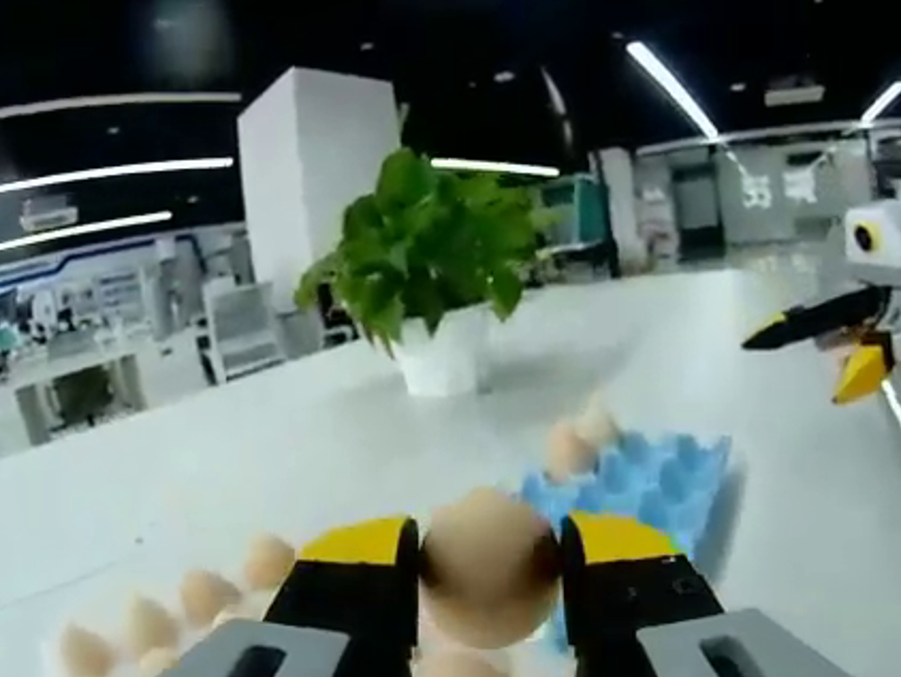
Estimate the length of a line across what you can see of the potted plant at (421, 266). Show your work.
Real size ~ 25.0 cm
Endpoints: (384, 344), (466, 175)
Apparent size = sqrt((466 - 384)**2 + (344 - 175)**2) = 188 px
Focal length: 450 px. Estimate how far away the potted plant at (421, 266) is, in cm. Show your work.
Depth = focal length * real size / apparent size = 450 * 25.0 / 188 = 59.8 cm
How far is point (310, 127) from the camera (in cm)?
304.0
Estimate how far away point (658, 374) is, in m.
0.599
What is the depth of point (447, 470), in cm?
42.9
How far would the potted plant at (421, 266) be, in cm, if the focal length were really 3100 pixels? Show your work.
Depth = focal length * real size / apparent size = 3100 * 25.0 / 188 = 412.2 cm
